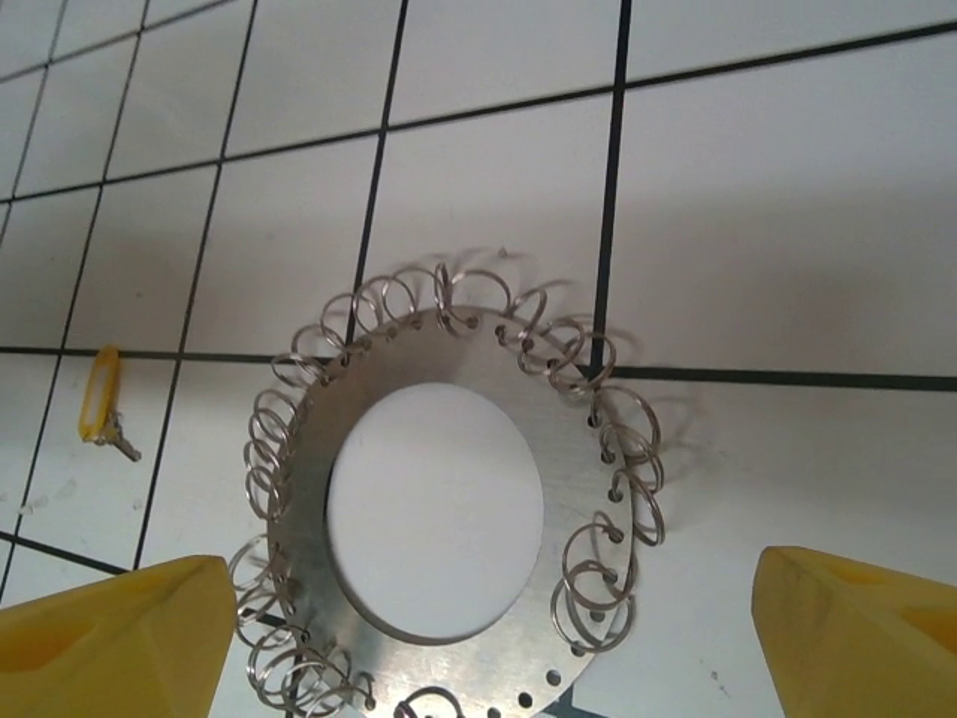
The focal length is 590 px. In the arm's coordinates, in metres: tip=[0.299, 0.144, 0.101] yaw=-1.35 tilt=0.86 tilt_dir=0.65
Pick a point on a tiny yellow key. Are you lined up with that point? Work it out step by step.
Tiny yellow key: pixel (97, 425)
Going straight down, the gripper lands at: (625, 563)
Error right in the image ≈ -0.249 m
Error up in the image ≈ 0.063 m
Image right, in the arm's axes = (cos(yaw), sin(yaw)) = (cos(-1.35), sin(-1.35)) = (0.219, -0.976)
Image up, in the arm's axes = (-sin(yaw), cos(yaw)) = (0.976, 0.219)
Move = error right * image right + error up * image up = -0.249 * (0.219, -0.976) + 0.063 * (0.976, 0.219) = (0.007, 0.257) m
Goal = tip + move = (0.299, 0.144) + (0.007, 0.257) = (0.306, 0.401) m
Length of the move = sqrt(0.007^2 + 0.257^2) = 0.257 m
Lined up (within 0.02 m)? 0.257 >= 0.02, so no
